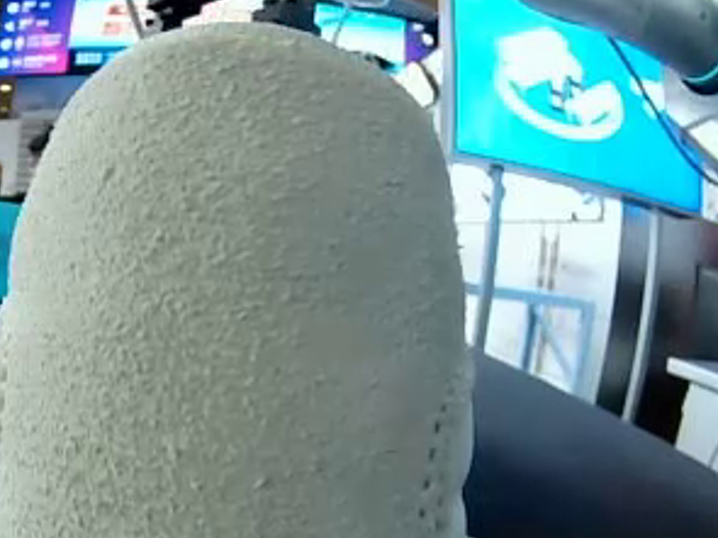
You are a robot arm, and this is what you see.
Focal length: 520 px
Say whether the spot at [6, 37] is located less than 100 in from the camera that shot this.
No
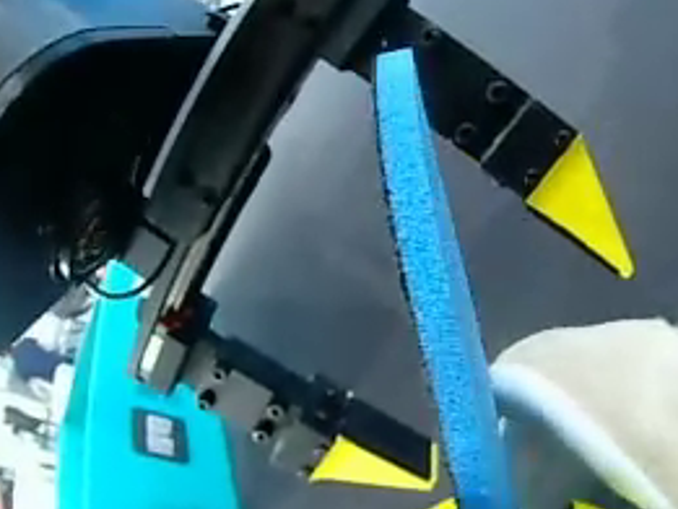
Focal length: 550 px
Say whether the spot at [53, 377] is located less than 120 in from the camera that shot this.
No
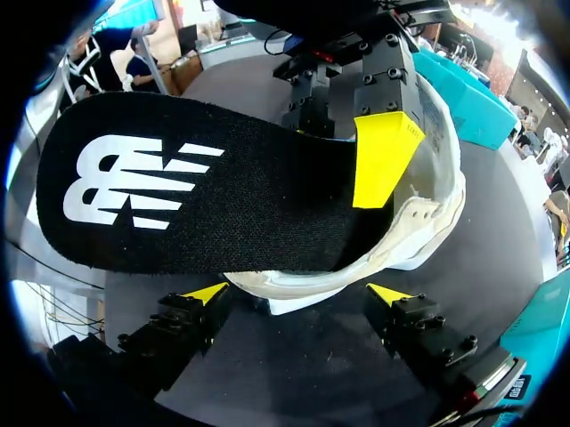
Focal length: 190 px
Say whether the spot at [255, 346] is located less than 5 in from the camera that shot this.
No
